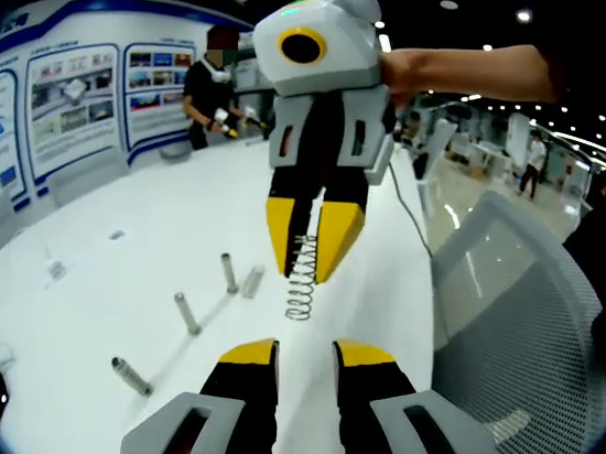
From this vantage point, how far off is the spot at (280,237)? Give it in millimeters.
137 mm

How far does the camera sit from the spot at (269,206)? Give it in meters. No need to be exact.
0.14 m

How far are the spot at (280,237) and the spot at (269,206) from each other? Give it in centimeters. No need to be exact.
2 cm

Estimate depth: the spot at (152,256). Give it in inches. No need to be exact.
14 in

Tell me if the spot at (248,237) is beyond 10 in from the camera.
yes

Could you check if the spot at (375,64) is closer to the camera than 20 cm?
yes

